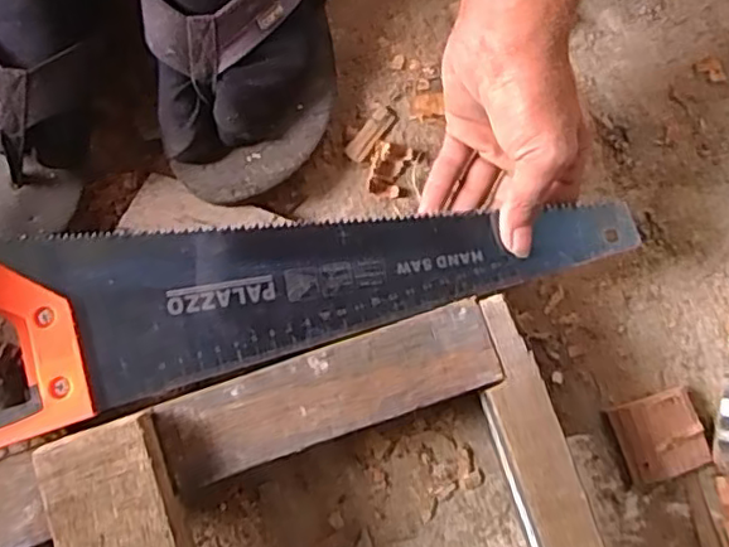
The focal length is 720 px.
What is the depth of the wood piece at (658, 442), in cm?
42.1
